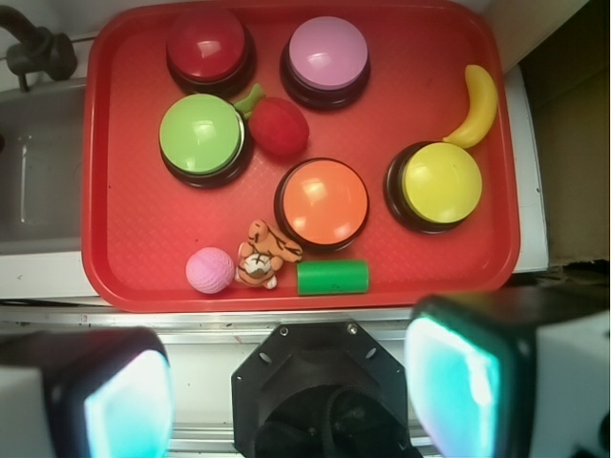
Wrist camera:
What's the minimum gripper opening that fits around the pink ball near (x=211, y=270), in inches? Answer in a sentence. The estimated width of the pink ball near (x=211, y=270) is 1.6 inches.
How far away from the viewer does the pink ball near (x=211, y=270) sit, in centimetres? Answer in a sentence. From where the picture was taken, the pink ball near (x=211, y=270) is about 26.4 centimetres away.
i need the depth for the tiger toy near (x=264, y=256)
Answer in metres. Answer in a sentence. The camera sees the tiger toy near (x=264, y=256) at a depth of 0.272 metres.
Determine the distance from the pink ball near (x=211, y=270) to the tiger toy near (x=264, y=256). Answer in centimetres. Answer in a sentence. As the crow flies, the pink ball near (x=211, y=270) to the tiger toy near (x=264, y=256) is 4.6 centimetres.
